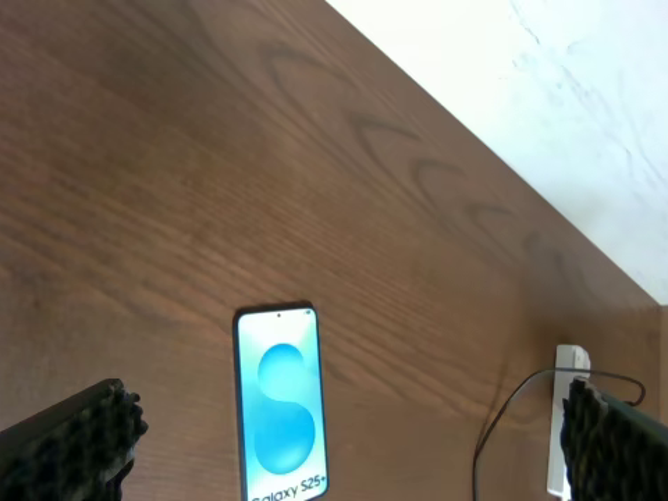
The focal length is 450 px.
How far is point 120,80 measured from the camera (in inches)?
12.83

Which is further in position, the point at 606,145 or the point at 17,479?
the point at 606,145

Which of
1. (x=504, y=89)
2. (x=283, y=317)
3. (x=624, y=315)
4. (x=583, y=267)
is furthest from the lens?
(x=624, y=315)

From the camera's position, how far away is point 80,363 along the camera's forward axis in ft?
0.952

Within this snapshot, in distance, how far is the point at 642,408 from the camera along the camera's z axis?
2.695ft

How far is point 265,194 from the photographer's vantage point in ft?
1.265

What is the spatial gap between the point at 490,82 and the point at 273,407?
1.344 ft

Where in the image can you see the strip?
(557, 437)

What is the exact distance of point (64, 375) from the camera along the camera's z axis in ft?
0.934

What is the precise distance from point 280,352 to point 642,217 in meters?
0.616

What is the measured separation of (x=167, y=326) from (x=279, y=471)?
14.3 cm

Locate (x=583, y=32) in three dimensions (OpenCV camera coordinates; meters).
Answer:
(0.237, -0.206, 0.414)

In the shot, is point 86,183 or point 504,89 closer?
point 86,183

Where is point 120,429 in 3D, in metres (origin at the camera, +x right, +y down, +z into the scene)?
(-0.044, 0.037, 0.095)

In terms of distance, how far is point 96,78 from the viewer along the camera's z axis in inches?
12.47

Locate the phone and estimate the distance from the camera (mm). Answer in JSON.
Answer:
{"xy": [279, 404], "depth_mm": 361}

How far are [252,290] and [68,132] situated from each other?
167 millimetres

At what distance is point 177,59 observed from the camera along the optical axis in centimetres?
35.3

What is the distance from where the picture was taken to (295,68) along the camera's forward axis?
0.421m
